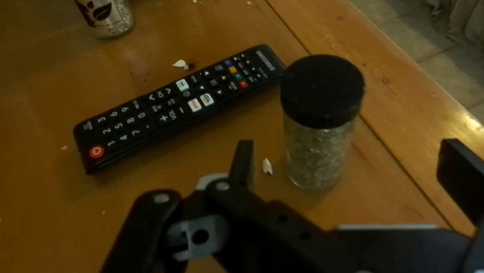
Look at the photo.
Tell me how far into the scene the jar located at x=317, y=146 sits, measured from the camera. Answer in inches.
~7 in
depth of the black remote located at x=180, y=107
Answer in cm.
~25 cm
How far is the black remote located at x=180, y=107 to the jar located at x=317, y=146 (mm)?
~118 mm
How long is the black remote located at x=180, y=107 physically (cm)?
~16 cm
